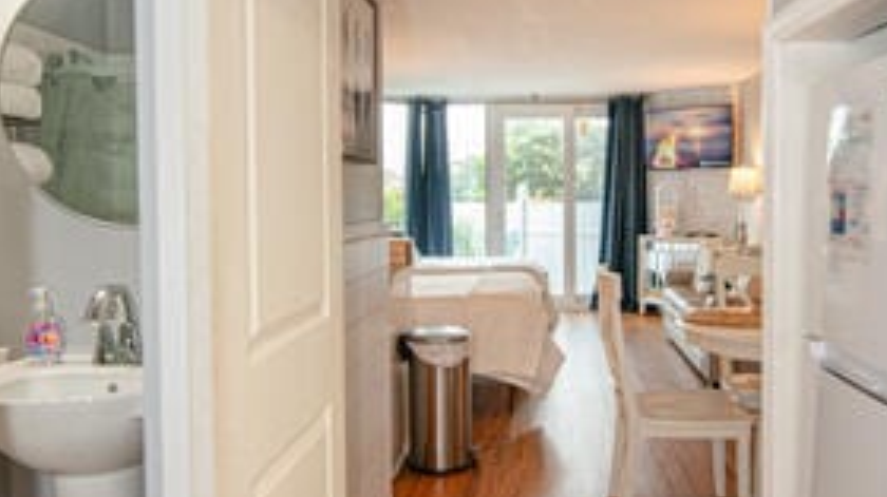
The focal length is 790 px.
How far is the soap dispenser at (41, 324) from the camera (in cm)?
173.6
